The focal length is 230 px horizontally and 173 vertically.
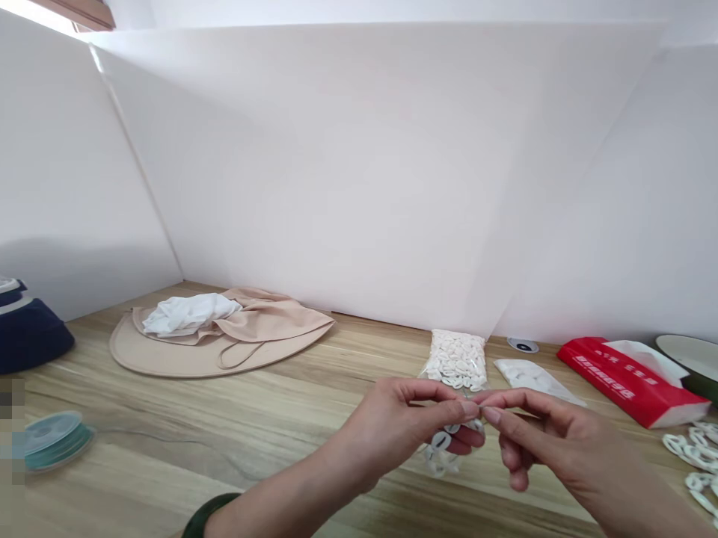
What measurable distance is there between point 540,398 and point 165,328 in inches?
21.86

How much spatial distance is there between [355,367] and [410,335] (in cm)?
14.4

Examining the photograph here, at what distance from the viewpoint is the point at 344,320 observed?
21.17 inches

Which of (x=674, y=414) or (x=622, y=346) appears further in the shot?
(x=622, y=346)

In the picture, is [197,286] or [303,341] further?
[197,286]

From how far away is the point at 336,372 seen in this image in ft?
1.26

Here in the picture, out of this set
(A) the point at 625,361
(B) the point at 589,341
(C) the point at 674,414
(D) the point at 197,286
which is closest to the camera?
(C) the point at 674,414

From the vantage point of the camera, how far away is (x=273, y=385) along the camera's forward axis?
36.4 cm

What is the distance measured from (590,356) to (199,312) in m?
0.72

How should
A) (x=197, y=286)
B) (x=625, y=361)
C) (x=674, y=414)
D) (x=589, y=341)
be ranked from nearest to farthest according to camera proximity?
(x=674, y=414) < (x=625, y=361) < (x=589, y=341) < (x=197, y=286)

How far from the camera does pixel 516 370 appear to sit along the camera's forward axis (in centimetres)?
36.9

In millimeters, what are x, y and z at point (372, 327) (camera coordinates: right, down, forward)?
(33, 171, 511)

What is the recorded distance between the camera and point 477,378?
14.10 inches

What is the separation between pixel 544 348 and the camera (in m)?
0.45

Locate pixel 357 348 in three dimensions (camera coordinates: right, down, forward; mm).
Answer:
(0, 199, 445)

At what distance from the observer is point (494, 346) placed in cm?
45.6

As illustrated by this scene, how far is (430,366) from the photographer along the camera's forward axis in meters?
0.38

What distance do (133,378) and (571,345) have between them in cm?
73.0

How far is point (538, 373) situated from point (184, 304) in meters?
0.64

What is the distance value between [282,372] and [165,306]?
0.28m

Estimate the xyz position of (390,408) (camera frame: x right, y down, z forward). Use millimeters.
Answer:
(24, 140, 175)

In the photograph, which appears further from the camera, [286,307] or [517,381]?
[286,307]

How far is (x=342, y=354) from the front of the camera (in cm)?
43.0
